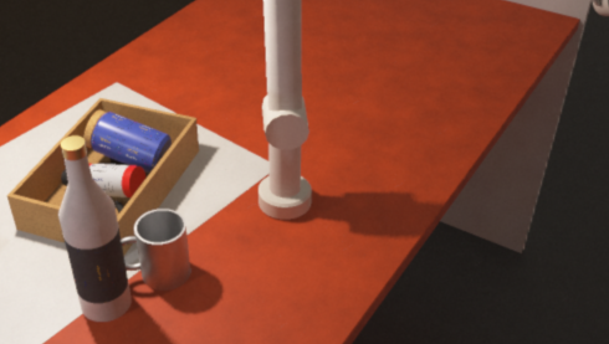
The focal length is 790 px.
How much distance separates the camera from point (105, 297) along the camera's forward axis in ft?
3.647

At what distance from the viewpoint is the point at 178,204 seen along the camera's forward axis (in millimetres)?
1347

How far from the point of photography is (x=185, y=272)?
47.17 inches

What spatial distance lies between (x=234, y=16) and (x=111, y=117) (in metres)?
0.607

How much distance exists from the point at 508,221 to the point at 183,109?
1152mm

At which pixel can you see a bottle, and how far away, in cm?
[92,239], 103.9 cm

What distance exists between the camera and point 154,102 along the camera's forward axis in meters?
1.586

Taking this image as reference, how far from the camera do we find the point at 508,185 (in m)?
2.249

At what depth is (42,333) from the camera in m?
1.123

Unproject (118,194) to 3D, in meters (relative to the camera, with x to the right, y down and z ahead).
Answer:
(-0.312, 0.038, 1.308)

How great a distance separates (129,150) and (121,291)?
30.1 cm

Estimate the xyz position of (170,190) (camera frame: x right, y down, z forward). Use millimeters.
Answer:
(-235, 33, 1374)

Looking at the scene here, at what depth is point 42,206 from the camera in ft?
4.029

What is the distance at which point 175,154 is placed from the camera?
136.1cm

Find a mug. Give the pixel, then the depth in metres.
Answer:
(160, 257), 1.148 metres
